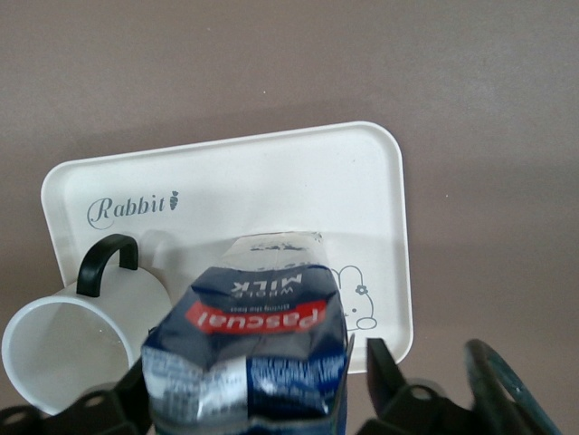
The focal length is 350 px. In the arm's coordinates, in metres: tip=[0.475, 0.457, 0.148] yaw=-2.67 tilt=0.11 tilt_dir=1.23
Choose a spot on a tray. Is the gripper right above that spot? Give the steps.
Tray: at (270, 181)
Going straight down, the gripper lands at: (291, 255)
Offset right in the picture ≈ -0.016 m
Offset up in the picture ≈ 0.064 m
Picture right, in the arm's axes = (cos(yaw), sin(yaw)) = (cos(-2.67), sin(-2.67)) = (-0.891, -0.454)
Picture up, in the arm's axes = (-sin(yaw), cos(yaw)) = (0.454, -0.891)
Move = offset right · picture right + offset up · picture up = -0.016 · (-0.891, -0.454) + 0.064 · (0.454, -0.891) = (0.043, -0.050) m
Target = tip + move = (0.475, 0.457) + (0.043, -0.050) = (0.518, 0.407) m
Distance to move = √(0.043² + (-0.050)²) = 0.066 m
Lined up (within 0.02 m)? 0.066 ≥ 0.02, so no
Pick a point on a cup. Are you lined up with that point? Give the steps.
Cup: at (69, 349)
Going straight down, the gripper lands at: (291, 255)
Offset right in the picture ≈ -0.181 m
Offset up in the picture ≈ -0.068 m
Picture right, in the arm's axes = (cos(yaw), sin(yaw)) = (cos(-2.67), sin(-2.67)) = (-0.891, -0.454)
Picture up, in the arm's axes = (-sin(yaw), cos(yaw)) = (0.454, -0.891)
Move = offset right · picture right + offset up · picture up = -0.181 · (-0.891, -0.454) + (-0.068) · (0.454, -0.891) = (0.130, 0.143) m
Target = tip + move = (0.475, 0.457) + (0.130, 0.143) = (0.605, 0.600) m
Distance to move = √(0.130² + 0.143²) = 0.193 m
Lined up (within 0.02 m)? 0.193 ≥ 0.02, so no
